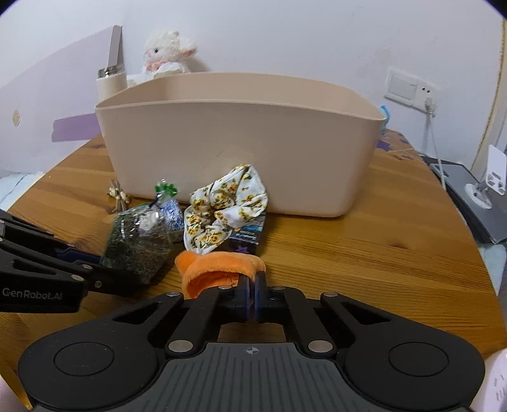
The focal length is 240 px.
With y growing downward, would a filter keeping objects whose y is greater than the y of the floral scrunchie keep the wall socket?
No.

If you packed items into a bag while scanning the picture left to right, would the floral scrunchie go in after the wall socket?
No.

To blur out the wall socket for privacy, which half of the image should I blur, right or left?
Right.

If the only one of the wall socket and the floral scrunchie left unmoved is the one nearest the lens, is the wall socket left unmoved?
No.

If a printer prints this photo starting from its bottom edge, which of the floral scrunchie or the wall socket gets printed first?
The floral scrunchie.

